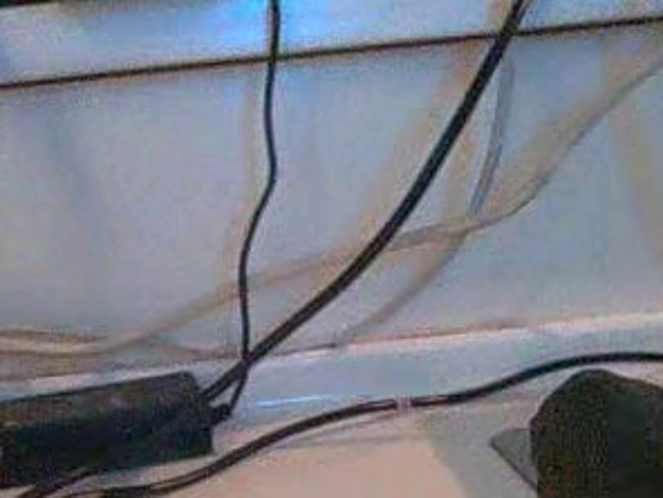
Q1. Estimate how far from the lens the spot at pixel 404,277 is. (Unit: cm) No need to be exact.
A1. 53 cm.

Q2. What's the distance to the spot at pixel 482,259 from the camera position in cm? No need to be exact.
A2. 54 cm.

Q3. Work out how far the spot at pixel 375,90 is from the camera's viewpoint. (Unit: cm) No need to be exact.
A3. 51 cm.

